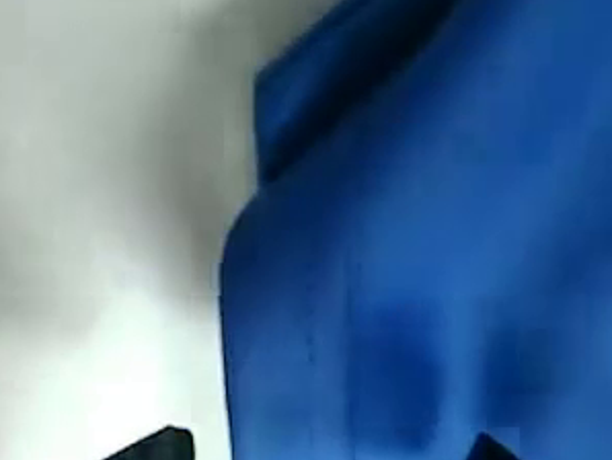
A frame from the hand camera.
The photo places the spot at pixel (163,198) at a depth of 12.6 centimetres.
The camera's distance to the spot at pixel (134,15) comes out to 11.7 centimetres.
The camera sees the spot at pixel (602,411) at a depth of 13.6 centimetres.
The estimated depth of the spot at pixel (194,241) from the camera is 12.8 centimetres.
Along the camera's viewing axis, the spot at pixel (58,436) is 14.2 centimetres out.
